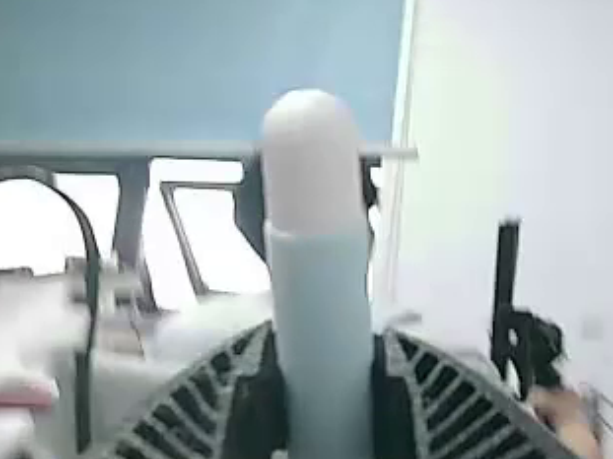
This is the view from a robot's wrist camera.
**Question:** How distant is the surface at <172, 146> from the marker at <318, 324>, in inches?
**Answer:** 89.2

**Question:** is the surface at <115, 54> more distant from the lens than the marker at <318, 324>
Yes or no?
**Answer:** yes

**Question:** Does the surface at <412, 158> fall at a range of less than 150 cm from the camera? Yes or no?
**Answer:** no

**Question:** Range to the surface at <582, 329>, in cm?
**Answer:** 182.1

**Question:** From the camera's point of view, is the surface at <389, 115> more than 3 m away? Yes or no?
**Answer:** no

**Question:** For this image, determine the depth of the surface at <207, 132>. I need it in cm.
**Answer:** 230.4

